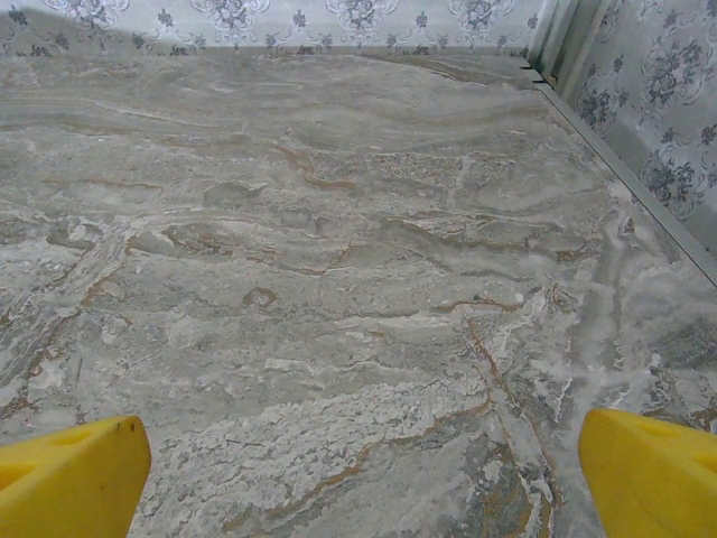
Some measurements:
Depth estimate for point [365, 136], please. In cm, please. That's 29.9 cm.
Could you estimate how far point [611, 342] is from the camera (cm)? 19.9 cm from the camera.
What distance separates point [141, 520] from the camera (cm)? Depth: 14.0 cm.
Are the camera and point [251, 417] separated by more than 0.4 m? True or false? False.
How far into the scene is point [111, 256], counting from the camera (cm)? Estimated at 21.3 cm.
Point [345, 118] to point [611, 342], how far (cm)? approx 22.1 cm
